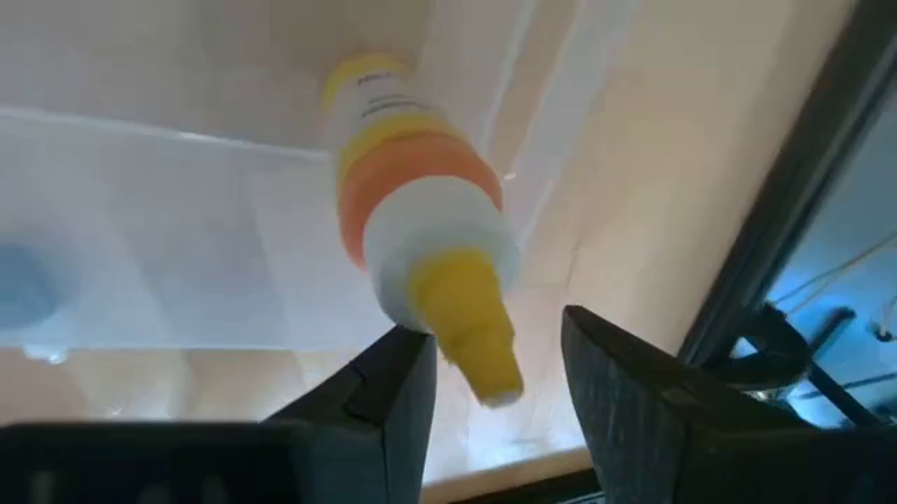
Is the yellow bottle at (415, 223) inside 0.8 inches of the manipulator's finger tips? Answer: no
